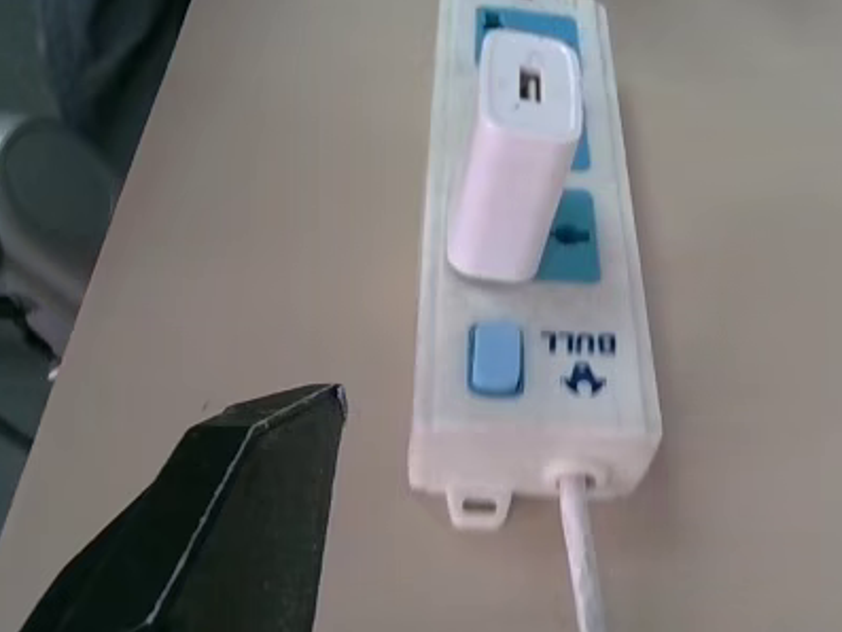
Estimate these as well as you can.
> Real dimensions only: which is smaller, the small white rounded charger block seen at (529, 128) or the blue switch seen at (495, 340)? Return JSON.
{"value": "blue switch"}
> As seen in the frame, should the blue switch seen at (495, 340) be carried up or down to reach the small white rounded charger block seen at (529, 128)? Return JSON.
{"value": "up"}
